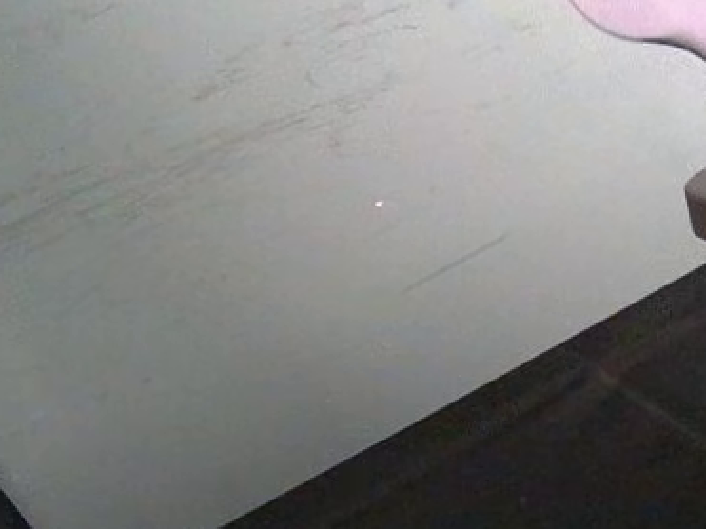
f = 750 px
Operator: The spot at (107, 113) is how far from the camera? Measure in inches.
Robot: It's 24.4 in away.
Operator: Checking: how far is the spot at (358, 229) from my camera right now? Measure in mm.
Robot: Estimated at 699 mm.
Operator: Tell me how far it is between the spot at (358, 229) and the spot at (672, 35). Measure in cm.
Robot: I'd say 55.0 cm.
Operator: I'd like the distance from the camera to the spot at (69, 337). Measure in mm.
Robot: That's 654 mm.
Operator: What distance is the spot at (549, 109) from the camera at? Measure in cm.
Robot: Somewhere near 72.1 cm.
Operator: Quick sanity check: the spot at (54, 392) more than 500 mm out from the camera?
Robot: Yes
